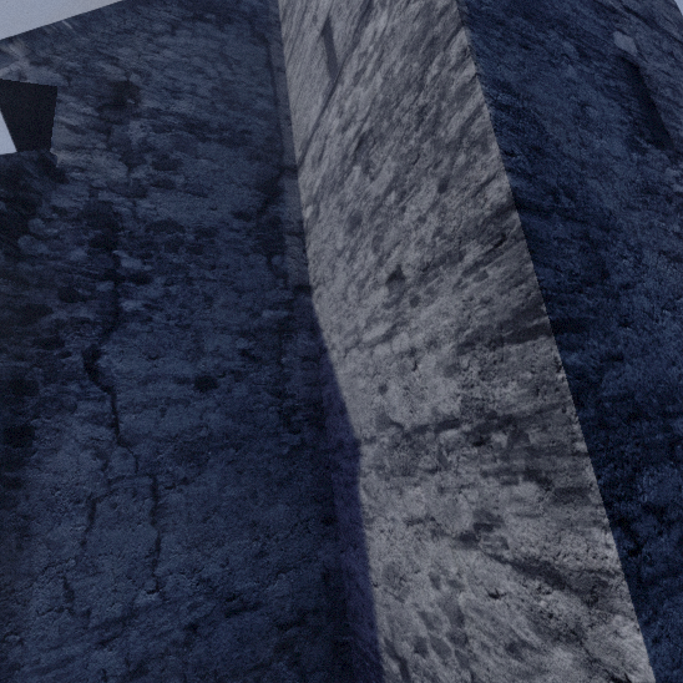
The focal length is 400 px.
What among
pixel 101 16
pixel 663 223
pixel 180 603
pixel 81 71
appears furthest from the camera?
pixel 101 16

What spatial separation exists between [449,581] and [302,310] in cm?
275

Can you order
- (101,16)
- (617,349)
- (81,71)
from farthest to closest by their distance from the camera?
(101,16) → (81,71) → (617,349)

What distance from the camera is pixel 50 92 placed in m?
3.92

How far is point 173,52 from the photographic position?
15.2ft

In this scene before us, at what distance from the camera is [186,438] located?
10.7ft

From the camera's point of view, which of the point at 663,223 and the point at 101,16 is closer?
the point at 663,223

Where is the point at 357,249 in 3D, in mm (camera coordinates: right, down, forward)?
(124, -745, 3309)

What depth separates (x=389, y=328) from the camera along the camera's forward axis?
2821mm

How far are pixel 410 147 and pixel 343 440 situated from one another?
7.55 feet

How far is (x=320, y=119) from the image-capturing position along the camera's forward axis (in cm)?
412

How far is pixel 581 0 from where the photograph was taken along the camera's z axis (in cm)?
317

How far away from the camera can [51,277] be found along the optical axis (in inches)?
129

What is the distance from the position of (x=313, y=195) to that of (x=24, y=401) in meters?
3.17

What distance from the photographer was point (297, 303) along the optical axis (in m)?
4.14

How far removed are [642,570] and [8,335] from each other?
3977 millimetres

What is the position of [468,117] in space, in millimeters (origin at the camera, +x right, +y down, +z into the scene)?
(671, -1187, 2189)

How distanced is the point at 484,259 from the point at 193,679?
339 cm

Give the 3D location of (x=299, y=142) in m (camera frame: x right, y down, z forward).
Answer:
(-0.49, -2.29, 4.70)

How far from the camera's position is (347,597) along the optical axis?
10.8 ft

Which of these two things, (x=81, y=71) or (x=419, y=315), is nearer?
(x=419, y=315)

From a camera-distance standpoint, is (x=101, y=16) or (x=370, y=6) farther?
(x=101, y=16)

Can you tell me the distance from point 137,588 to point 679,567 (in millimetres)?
3172
